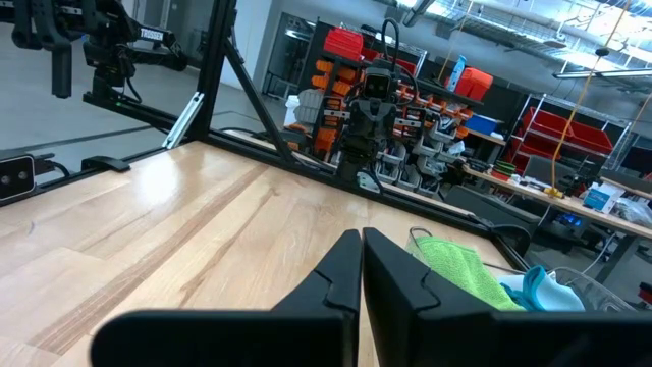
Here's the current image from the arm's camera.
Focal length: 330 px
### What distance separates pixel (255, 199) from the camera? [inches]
Its depth is about 22.3 inches.

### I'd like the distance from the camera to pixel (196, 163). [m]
Close to 0.633 meters.

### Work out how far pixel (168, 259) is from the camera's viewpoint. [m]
0.360 meters from the camera.

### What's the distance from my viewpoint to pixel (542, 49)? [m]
That's 4.323 meters.

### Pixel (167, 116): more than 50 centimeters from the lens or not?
yes

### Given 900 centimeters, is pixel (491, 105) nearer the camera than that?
yes

